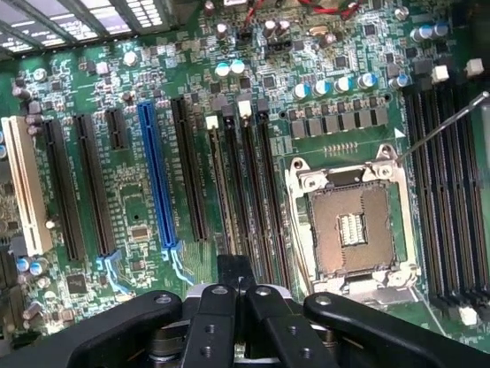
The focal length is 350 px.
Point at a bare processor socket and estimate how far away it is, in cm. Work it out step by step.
Pixel: (354, 229)
Endpoints: (296, 234), (411, 220)
Size in the image = √((411 − 296)² + (234 − 220)²) = 116 px
Actual size ≈ 7.5 cm
Distance = focal length × actual size ÷ size in the image = 350 × 7.5 ÷ 116 = 22.6 cm
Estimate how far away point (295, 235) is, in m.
0.222
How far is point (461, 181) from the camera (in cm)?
21.8
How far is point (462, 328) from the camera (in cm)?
22.6
